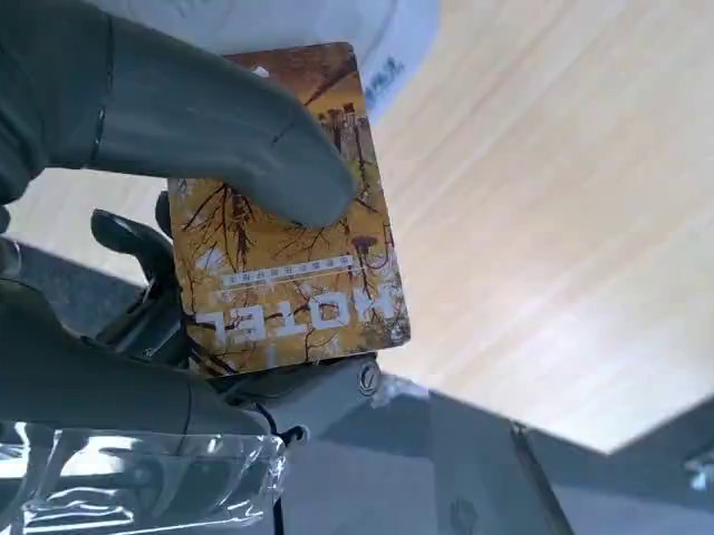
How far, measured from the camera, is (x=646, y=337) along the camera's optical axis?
1.206 ft

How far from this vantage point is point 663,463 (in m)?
2.760

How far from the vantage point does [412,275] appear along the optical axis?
0.264m

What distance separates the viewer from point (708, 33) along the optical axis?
20.8 centimetres

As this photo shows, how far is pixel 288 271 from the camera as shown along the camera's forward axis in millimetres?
120

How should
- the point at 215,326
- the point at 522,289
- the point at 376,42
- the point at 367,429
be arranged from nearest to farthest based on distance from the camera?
the point at 215,326 < the point at 376,42 < the point at 522,289 < the point at 367,429

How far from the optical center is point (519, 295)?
299mm

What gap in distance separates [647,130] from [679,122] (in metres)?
0.016

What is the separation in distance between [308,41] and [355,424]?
1712 millimetres

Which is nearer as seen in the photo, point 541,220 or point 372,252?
point 372,252

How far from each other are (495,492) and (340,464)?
2.652 ft

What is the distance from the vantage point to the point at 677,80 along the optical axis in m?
0.220

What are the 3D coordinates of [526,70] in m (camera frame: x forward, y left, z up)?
(0.200, -0.069, 0.081)

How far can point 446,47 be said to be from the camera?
18.6cm

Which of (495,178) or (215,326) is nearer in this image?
(215,326)

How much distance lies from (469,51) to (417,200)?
6.8 cm

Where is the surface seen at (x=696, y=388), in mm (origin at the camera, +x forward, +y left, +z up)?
(437, -303, -108)

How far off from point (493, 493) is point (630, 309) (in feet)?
3.383

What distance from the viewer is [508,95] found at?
206 mm

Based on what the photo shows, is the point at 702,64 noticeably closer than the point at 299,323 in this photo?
No

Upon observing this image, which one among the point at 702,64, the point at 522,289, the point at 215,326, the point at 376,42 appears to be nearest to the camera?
the point at 215,326

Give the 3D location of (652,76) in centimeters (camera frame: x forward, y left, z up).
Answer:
(21.5, -13.0, 8.4)
